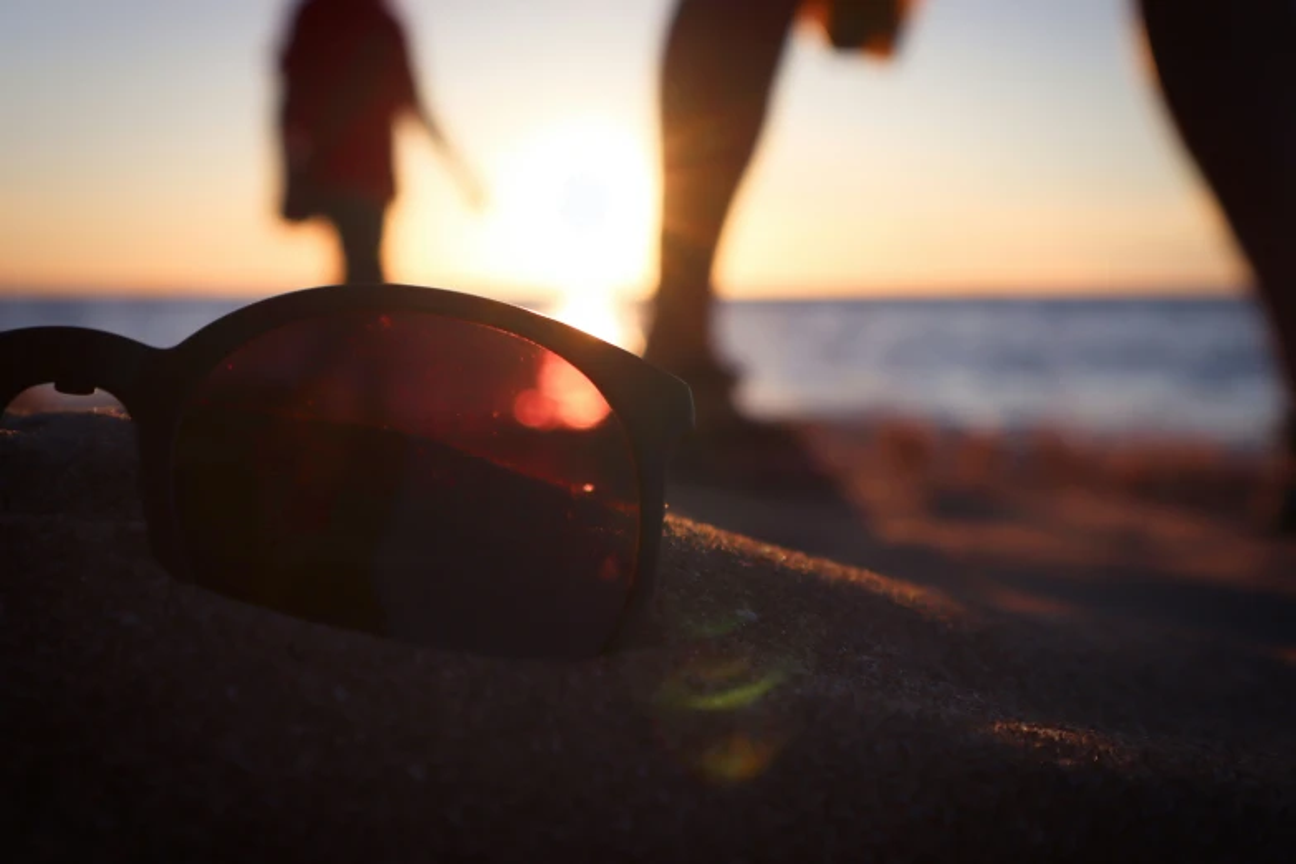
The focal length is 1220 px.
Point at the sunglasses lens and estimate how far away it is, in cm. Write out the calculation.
Location: (411, 485)
Opposite edges: (179, 432), (636, 535)
Size in pixels = sqrt((636 - 179)^2 + (535 - 432)^2) = 468 px
Real size ≈ 5.5 cm
Depth = focal length * real size / size in pixels = 1220 * 5.5 / 468 = 14.3 cm
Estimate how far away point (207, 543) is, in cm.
14.0
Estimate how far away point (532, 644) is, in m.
0.138
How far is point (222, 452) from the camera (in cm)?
14.2
